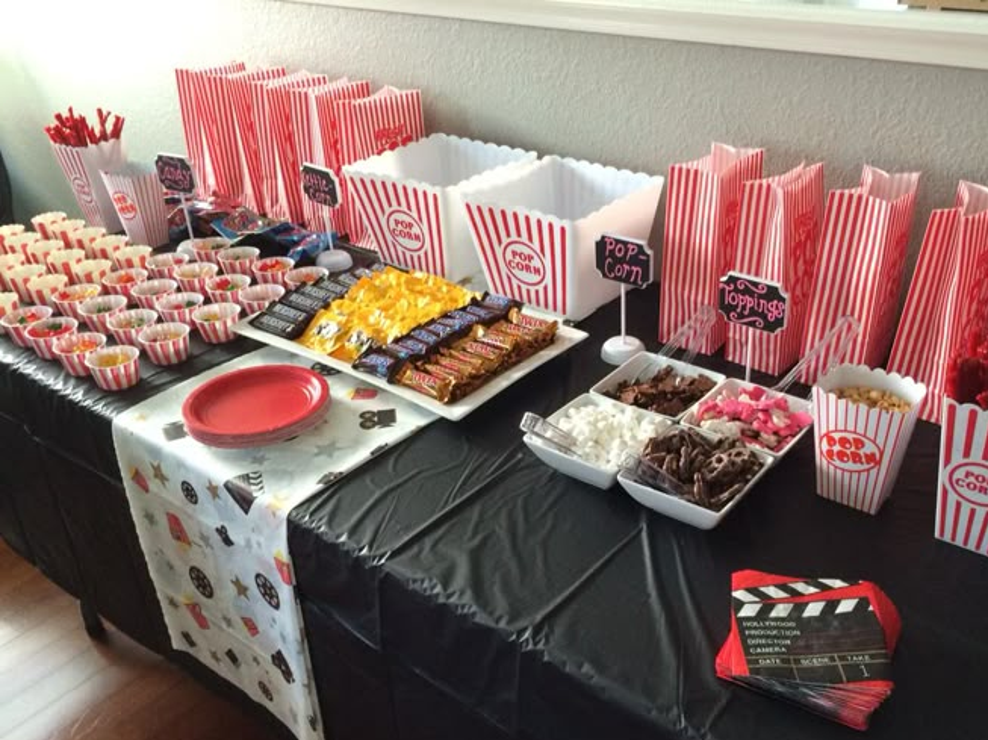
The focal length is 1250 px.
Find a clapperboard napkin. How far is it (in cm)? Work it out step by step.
Position in the image: (811, 643)
Opposite edges: (733, 616), (891, 672)
Size in pixels = sqrt((891 - 733)^2 + (672 - 616)^2) = 168 px
Actual size ≈ 12.9 cm
Depth = focal length * actual size / size in pixels = 1250 * 12.9 / 168 = 96.0 cm
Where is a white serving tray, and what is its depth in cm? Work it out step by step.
Position in the image: (419, 398)
Opposite edges: (235, 329), (586, 338)
Size in pixels = sqrt((586 - 235)^2 + (338 - 329)^2) = 351 px
Actual size ≈ 35.7 cm
Depth = focal length * actual size / size in pixels = 1250 * 35.7 / 351 = 127.1 cm
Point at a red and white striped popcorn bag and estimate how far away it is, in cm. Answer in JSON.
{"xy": [955, 283], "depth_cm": 117.5}
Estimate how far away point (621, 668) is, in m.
0.973
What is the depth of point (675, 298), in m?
1.358
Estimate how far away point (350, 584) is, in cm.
111.5
